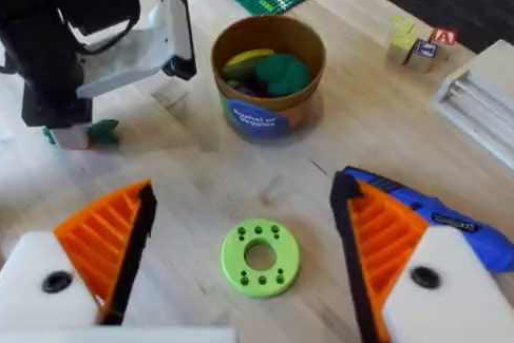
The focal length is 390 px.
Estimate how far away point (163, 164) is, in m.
0.52
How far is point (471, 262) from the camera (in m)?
0.12
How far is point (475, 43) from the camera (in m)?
1.72
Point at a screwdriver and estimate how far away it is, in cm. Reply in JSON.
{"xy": [487, 243], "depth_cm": 40.6}
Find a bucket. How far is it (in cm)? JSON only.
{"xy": [268, 73], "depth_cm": 45.9}
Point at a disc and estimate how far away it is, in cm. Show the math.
Pixel: (259, 255)
Edge pixels: (260, 218), (260, 297)
Apparent size = 297 - 218 = 79 px
Physical size ≈ 8.9 cm
Depth = focal length × physical size / apparent size = 390 × 8.9 / 79 = 43.9 cm
